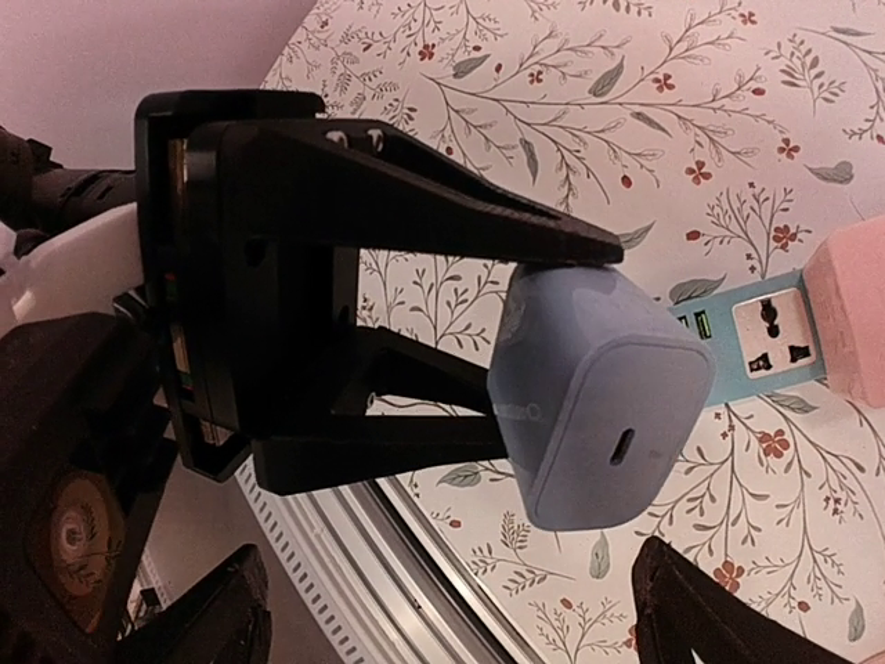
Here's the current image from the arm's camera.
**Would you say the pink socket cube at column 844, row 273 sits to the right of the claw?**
yes

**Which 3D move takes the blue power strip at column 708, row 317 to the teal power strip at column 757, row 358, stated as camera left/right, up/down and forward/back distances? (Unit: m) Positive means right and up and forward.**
(0.018, -0.018, -0.014)

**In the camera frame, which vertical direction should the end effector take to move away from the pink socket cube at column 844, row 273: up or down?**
down

